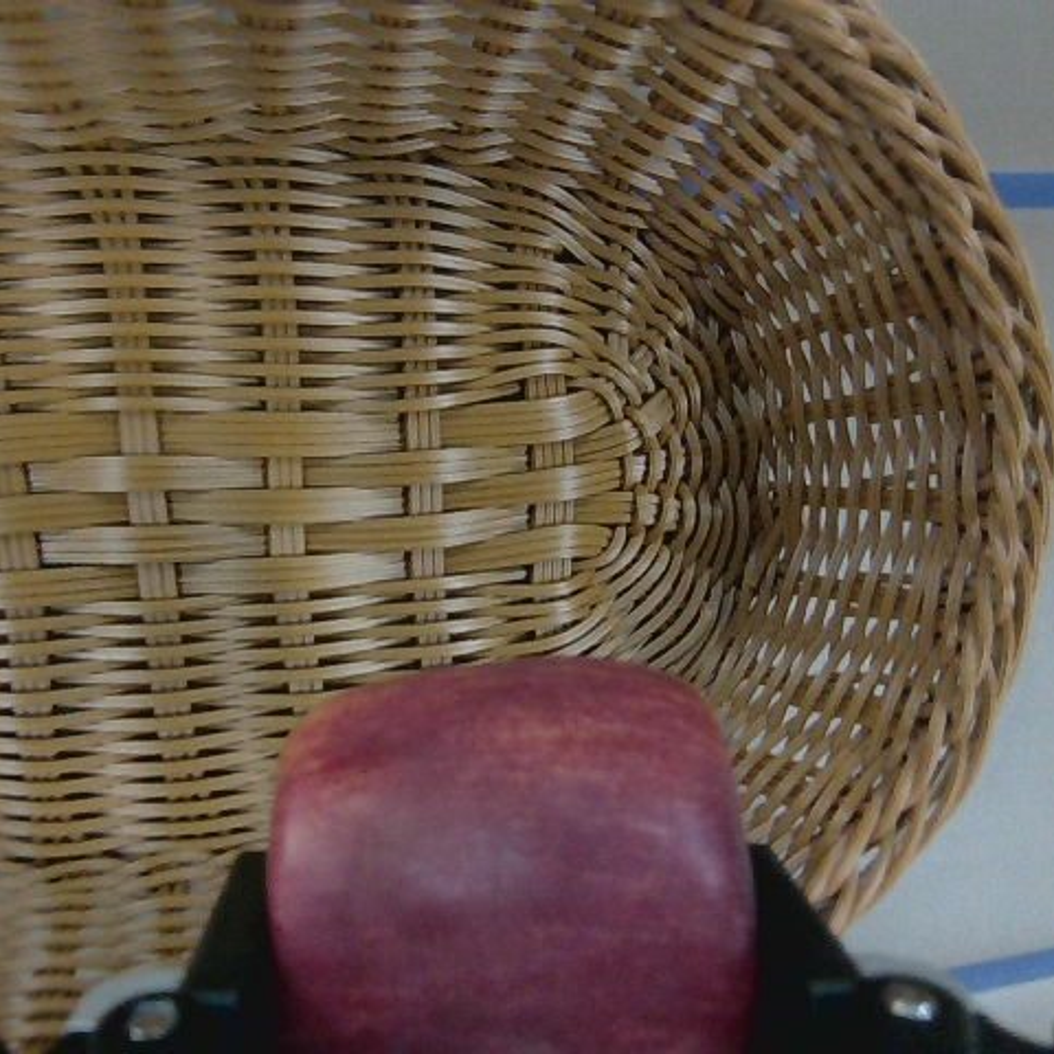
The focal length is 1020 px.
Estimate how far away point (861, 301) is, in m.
0.242
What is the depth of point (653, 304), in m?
0.268
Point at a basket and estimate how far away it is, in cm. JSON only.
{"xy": [203, 367], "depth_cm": 24.1}
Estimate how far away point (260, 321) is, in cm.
24.2
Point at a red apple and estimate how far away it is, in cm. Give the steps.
Pixel: (510, 868)
Edge pixels: (271, 856), (747, 856)
Size in the image = 747 − 271 = 476 px
Real size ≈ 6.0 cm
Distance = focal length × real size ÷ size in the image = 1020 × 6.0 ÷ 476 = 12.9 cm
